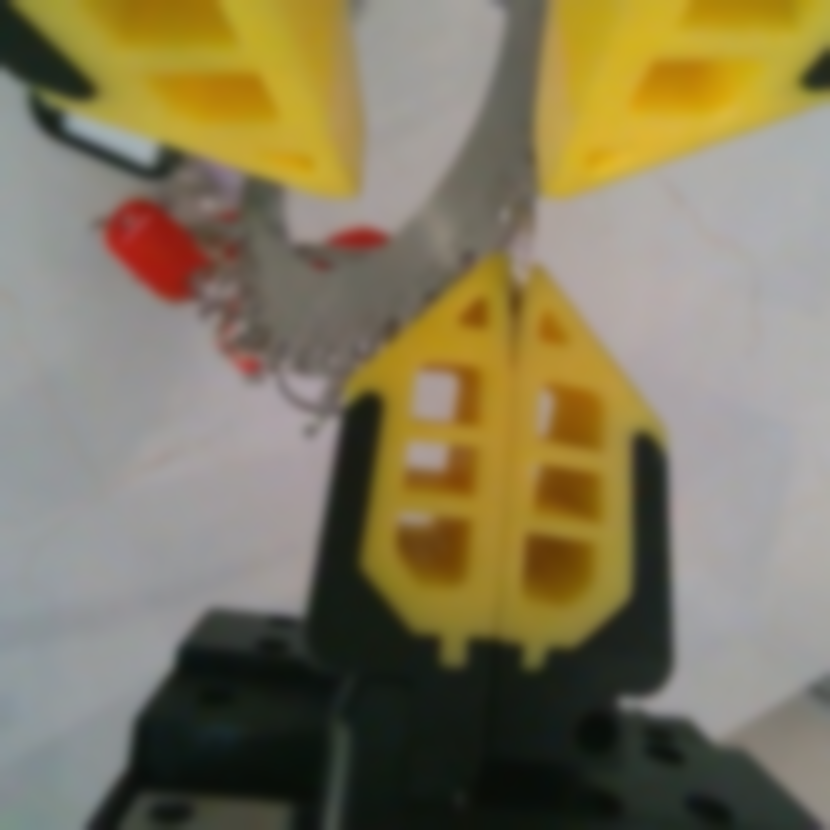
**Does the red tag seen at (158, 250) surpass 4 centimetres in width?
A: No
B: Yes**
A

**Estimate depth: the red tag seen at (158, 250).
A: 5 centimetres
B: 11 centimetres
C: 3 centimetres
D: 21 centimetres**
D

